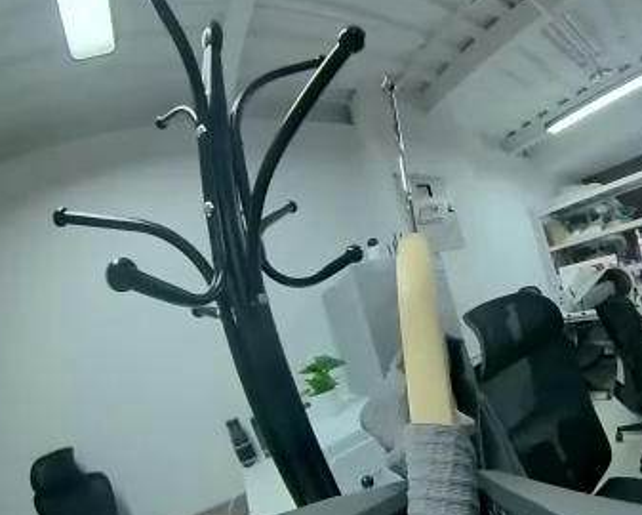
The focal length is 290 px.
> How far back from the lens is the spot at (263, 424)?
0.9 ft.
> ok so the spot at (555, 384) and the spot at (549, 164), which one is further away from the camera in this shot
The spot at (549, 164).
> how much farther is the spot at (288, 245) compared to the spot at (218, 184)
4.7 ft.
